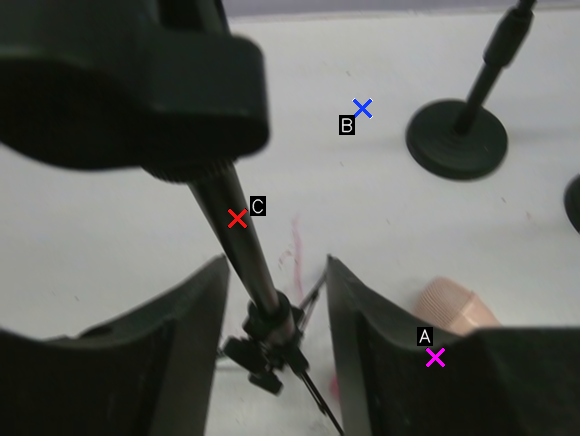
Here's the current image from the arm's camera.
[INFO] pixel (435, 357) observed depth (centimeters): 4.3
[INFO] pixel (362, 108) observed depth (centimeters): 44.0
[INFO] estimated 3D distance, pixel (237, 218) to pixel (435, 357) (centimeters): 5.9
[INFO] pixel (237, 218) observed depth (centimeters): 9.0
